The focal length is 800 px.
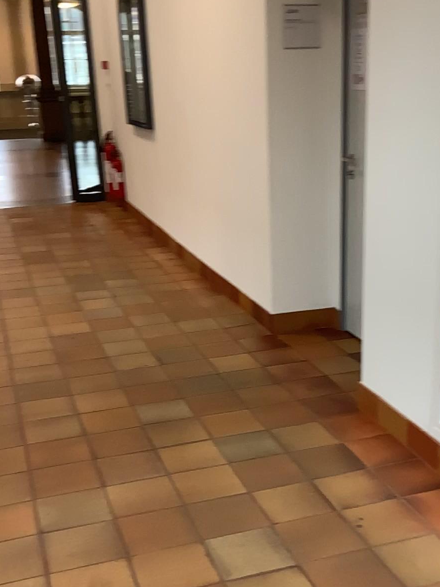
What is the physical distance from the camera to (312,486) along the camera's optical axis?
2.96m

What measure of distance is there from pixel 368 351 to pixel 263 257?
1361mm

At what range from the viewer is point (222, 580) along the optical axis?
2.42m

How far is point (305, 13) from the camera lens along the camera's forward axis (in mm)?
4319

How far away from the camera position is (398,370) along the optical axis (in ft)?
11.0

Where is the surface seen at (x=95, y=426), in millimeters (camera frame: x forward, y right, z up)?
(3535, -553, -589)

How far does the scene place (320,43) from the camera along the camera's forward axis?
4334mm

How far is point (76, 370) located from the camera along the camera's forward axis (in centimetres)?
421

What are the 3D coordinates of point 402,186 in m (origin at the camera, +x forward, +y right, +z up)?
(3.19, 0.73, 0.43)

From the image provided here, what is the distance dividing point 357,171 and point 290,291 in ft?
2.60

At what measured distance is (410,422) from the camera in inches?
132

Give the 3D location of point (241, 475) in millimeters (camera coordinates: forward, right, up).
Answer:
(3061, 82, -706)

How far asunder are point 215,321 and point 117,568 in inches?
103

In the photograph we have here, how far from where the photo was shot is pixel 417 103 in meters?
3.04

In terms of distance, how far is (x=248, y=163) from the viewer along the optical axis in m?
5.02
